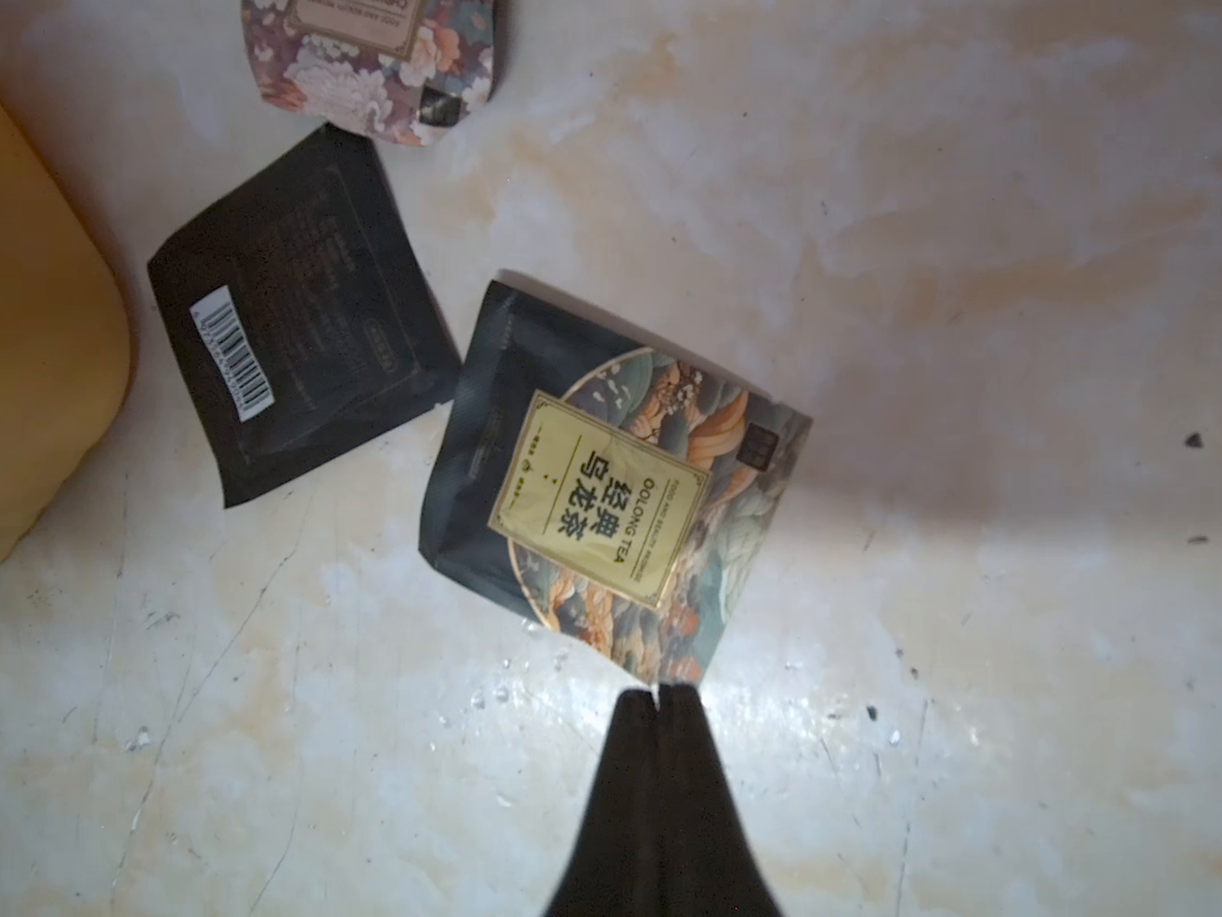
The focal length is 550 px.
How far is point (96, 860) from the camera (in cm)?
20.7
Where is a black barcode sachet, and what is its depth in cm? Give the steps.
Location: (295, 346)
Edges: (242, 183), (350, 450)
Apparent size = sqrt((350 - 242)^2 + (450 - 183)^2) = 288 px
Actual size: about 8.1 cm
Distance = focal length * actual size / apparent size = 550 * 8.1 / 288 = 15.5 cm
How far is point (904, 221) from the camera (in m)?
0.128
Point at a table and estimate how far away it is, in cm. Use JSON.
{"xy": [1051, 277], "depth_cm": 12.2}
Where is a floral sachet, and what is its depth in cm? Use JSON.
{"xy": [374, 33], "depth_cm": 14.2}
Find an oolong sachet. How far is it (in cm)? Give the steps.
Location: (608, 482)
Edges: (447, 427), (754, 558)
Apparent size = sqrt((754 - 447)^2 + (558 - 427)^2) = 334 px
Actual size: about 9.1 cm
Distance = focal length * actual size / apparent size = 550 * 9.1 / 334 = 15.0 cm
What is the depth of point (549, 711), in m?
0.160
